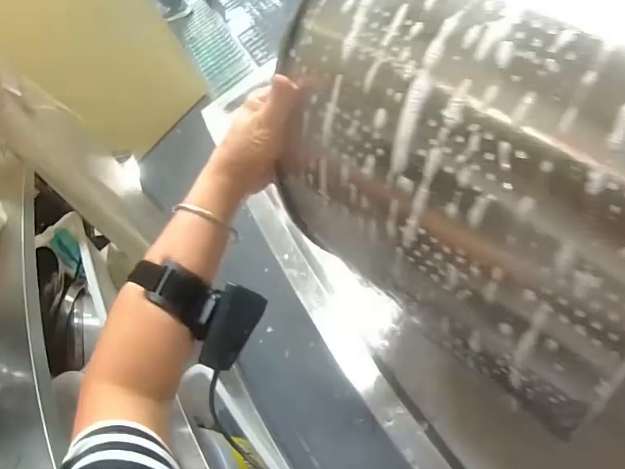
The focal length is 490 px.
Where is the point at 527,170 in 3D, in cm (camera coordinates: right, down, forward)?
(10.2, -3.0, 21.5)

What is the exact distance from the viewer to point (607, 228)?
0.186 m

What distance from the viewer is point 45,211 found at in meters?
1.333

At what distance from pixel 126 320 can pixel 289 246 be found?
16.86 inches

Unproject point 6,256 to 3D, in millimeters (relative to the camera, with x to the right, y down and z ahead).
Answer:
(-560, 56, 756)

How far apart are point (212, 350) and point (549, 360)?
24.2cm

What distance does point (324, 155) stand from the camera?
0.347 meters

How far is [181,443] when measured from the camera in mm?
895

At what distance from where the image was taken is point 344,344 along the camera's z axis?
0.653 meters

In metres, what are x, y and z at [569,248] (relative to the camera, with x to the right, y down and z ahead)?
(0.117, 0.009, 0.204)

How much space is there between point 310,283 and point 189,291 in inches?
14.07

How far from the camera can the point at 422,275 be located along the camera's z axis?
0.302 m

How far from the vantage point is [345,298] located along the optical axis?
0.693 m

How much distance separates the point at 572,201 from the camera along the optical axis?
0.655 feet

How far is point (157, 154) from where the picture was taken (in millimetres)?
2154
